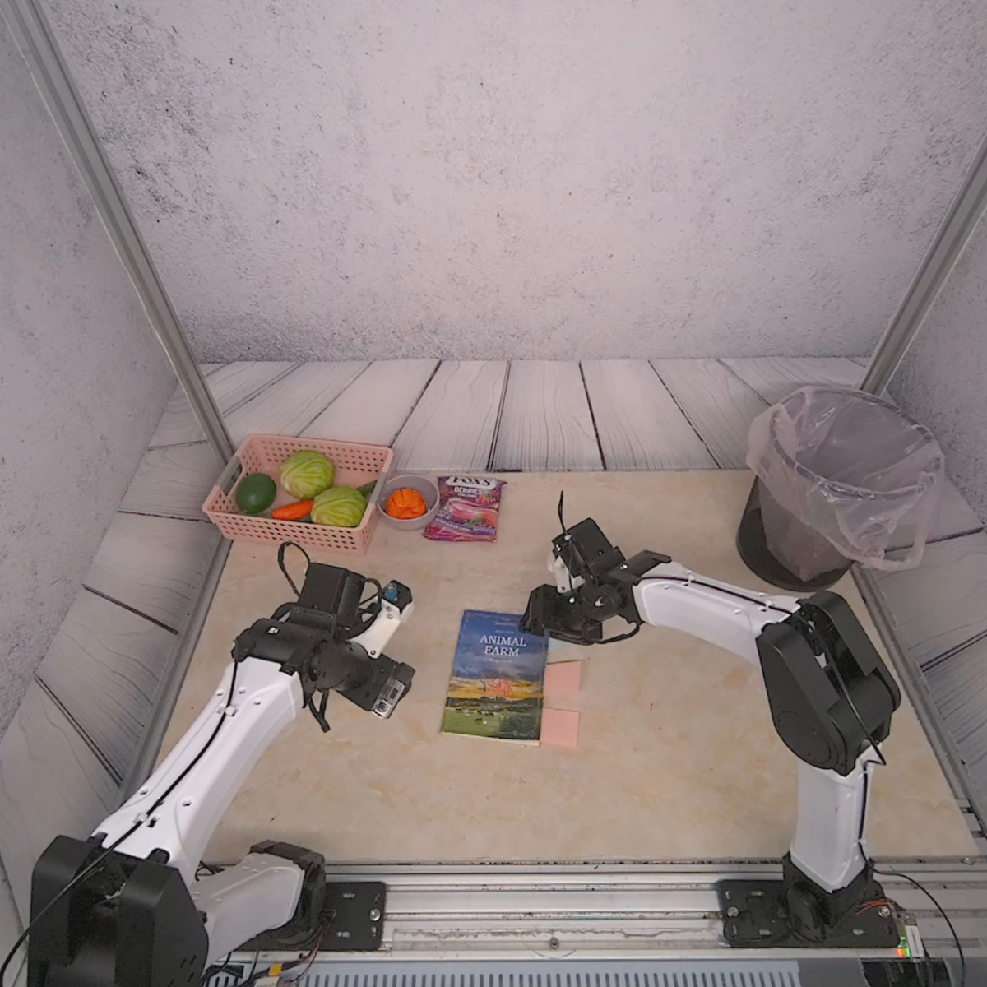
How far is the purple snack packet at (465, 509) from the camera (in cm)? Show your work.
True span ~ 11.7 cm
Edges: (433, 506), (497, 512)
Span in pixels = sqrt((497 - 433)**2 + (512 - 506)**2) = 64 px
Focal length ~ 620 px
Distance = focal length * true span / span in pixels = 620 * 11.7 / 64 = 113.3 cm
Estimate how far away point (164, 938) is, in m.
0.393
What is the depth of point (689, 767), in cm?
86.5
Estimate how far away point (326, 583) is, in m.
0.651
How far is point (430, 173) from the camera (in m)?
0.855
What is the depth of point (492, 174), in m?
0.860
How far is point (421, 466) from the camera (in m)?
1.263
